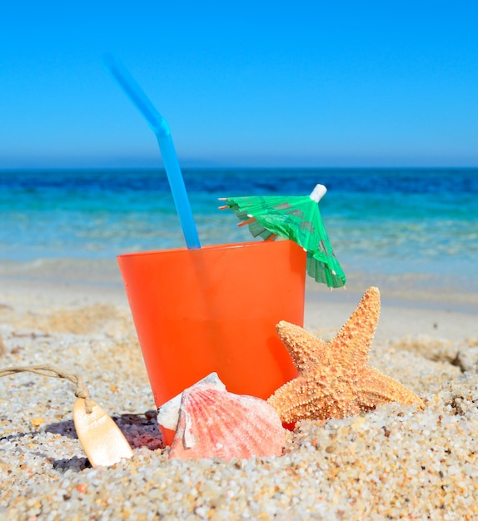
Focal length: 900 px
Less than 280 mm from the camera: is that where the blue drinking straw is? no
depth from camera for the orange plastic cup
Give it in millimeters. 409 mm
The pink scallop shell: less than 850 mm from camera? yes
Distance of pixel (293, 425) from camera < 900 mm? yes
